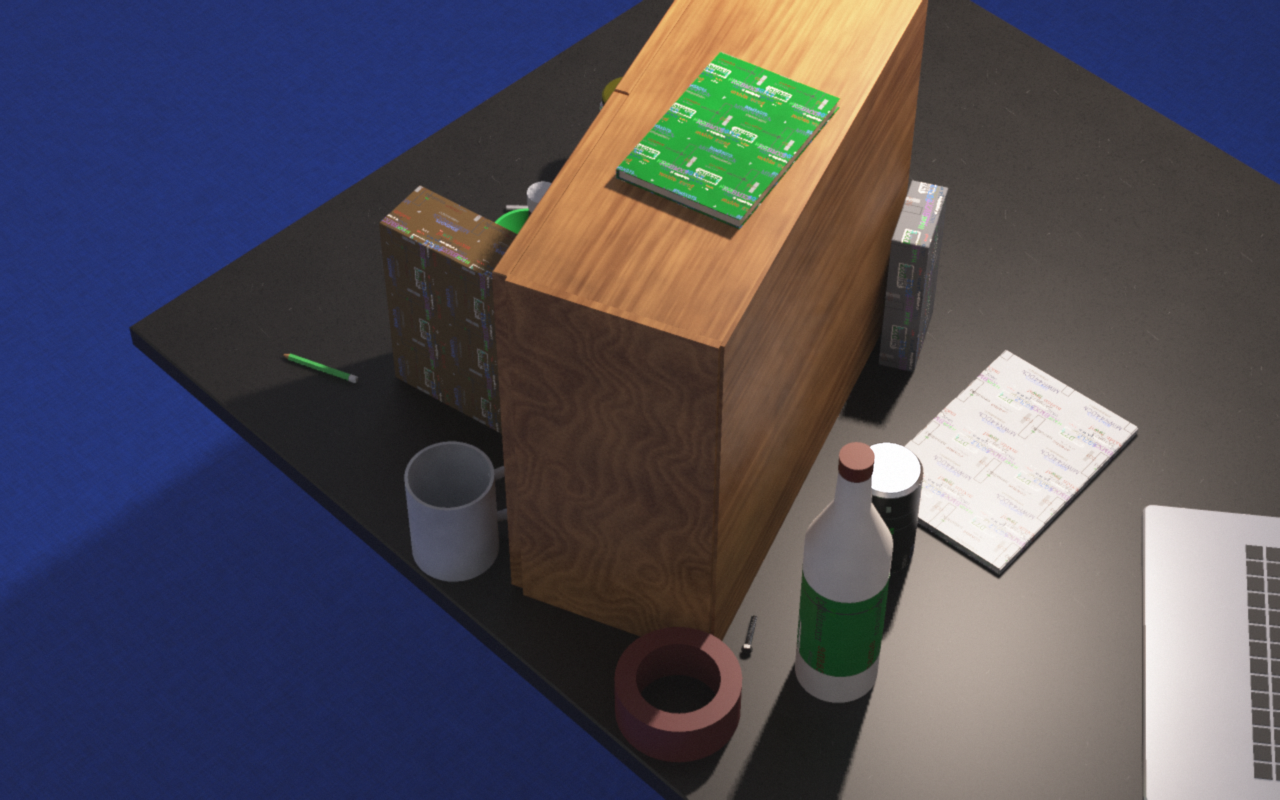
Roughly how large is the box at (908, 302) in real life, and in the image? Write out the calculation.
Actual span: about 19.6 cm
Opposite edges: (900, 368), (923, 183)
Apparent span = sqrt((923 - 900)^2 + (368 - 183)^2) = 186 px
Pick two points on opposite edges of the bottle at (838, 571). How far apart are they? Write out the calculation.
Actual span: about 7.4 cm
Opposite edges: (802, 567), (888, 577)
Apparent span = sqrt((888 - 802)^2 + (577 - 567)^2) = 87 px
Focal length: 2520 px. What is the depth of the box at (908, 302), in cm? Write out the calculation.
Depth = focal length * actual span / apparent span = 2520 * 19.6 / 186 = 265.5 cm
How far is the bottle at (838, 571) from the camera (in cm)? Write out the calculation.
Depth = focal length * actual span / apparent span = 2520 * 7.4 / 87 = 214.3 cm
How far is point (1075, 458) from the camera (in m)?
2.465
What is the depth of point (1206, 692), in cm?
227.7
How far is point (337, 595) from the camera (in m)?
3.521
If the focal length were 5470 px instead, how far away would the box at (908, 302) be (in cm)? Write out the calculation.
Depth = focal length * actual span / apparent span = 5470 * 19.6 / 186 = 576.4 cm
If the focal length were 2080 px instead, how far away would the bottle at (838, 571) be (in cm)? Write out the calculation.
Depth = focal length * actual span / apparent span = 2080 * 7.4 / 87 = 176.9 cm
